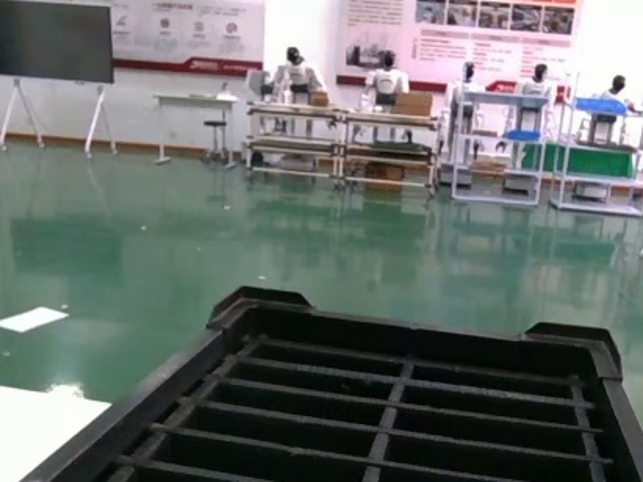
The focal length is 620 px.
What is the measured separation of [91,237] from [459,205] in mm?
3166

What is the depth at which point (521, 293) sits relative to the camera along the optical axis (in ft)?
11.16

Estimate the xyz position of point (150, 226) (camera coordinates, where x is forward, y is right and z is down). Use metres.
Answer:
(4.469, -1.183, -0.095)

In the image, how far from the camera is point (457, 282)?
353.3 cm

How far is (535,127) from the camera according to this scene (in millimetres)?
5694

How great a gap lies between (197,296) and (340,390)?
2.79m

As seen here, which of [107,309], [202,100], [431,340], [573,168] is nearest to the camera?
[431,340]

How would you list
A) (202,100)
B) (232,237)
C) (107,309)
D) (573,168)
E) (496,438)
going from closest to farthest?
(496,438)
(107,309)
(232,237)
(573,168)
(202,100)

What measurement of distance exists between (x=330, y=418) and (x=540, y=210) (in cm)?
560.4

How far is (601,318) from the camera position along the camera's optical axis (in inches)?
122.46

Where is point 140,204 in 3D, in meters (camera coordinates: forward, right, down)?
(5.083, -1.426, -0.280)

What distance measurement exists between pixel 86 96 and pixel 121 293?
14.825 ft

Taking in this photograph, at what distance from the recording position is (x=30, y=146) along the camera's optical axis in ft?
23.78

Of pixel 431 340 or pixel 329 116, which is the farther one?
pixel 329 116

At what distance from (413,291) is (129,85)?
188.79 inches

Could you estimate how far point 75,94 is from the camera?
7.04 m

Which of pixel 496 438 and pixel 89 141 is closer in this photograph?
pixel 496 438

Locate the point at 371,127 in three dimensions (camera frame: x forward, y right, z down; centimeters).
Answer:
(612.6, 50.1, -110.5)

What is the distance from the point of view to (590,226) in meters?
5.13

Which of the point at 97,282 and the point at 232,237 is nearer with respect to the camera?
the point at 97,282

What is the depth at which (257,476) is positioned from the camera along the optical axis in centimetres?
38.5

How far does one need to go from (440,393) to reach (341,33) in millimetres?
6383

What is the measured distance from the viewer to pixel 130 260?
3708 mm
